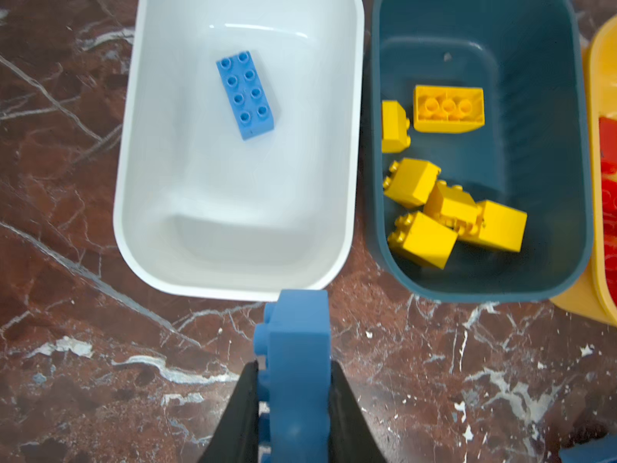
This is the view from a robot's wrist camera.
Query: If something struck the yellow lego @ [447, 108] on its left as seen in the photo, would the yellow lego @ [447, 108] move toward the edge or the middle of the frame?
Result: The edge
Query: To bring the yellow brick @ [422, 240] to the middle of the view, should the viewport pan left or right?
Result: Right
Query: Between the yellow lego @ [447, 108] and the image centre, which has the smaller pixel x-coordinate, the object or the centre?
Result: The centre
Query: To get the blue brick @ [239, 76] sliding toward the yellow brick @ [422, 240], which side of it do I hit, left or right, camera view?
Result: Left
